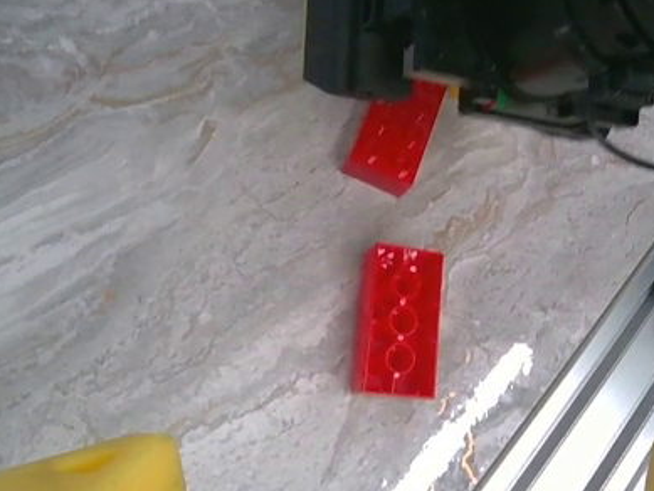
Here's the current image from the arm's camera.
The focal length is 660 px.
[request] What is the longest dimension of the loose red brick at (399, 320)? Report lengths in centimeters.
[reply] 6.4 cm
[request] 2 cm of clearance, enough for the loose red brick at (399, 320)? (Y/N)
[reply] N
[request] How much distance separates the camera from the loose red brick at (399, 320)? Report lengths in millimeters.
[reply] 282 mm
